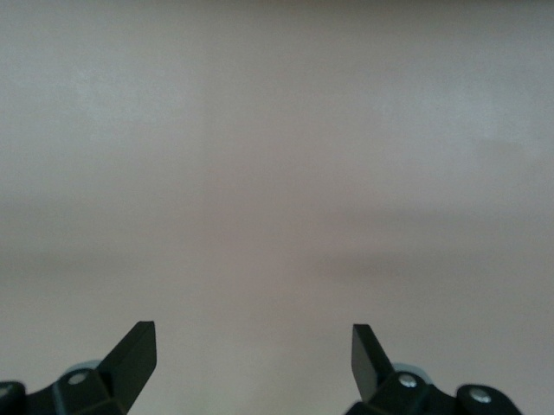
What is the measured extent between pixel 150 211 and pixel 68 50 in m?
0.276

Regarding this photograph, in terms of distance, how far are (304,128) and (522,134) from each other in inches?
14.80

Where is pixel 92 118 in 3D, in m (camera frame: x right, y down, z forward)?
(-0.300, -0.145, 0.534)

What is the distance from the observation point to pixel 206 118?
0.541 meters

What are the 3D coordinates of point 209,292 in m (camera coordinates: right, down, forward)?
(-0.126, 0.151, 0.602)

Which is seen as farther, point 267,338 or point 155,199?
point 267,338

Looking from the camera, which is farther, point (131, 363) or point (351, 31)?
point (351, 31)

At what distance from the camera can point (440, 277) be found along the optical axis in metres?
0.616

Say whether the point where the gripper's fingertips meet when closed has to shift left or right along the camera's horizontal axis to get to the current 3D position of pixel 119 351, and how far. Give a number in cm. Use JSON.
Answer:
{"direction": "left", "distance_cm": 4.7}

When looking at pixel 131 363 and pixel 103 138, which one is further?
pixel 103 138

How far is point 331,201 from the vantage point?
578 mm

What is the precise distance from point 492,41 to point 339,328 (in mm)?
556

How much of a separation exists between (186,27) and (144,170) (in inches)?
9.27

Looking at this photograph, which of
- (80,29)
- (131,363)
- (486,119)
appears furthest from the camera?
(486,119)

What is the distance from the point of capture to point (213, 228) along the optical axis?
579 mm

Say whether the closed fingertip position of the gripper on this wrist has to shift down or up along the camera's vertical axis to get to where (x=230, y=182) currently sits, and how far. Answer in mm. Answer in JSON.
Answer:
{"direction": "up", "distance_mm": 103}

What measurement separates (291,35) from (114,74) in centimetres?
28.4

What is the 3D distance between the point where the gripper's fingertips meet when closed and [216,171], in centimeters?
42.4

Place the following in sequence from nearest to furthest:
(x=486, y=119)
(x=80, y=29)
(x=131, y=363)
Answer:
(x=131, y=363) < (x=80, y=29) < (x=486, y=119)

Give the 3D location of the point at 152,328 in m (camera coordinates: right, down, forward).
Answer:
(-0.059, 0.055, 0.154)

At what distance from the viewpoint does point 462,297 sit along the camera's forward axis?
0.625 metres

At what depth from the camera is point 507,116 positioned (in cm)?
56.1

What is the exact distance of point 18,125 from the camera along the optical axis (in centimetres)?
53.1

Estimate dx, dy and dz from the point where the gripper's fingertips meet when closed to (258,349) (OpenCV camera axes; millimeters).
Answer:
(-28, 206, 465)

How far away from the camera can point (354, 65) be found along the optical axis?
53.5 cm

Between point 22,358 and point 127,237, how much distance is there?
1.026ft

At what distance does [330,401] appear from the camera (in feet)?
2.156
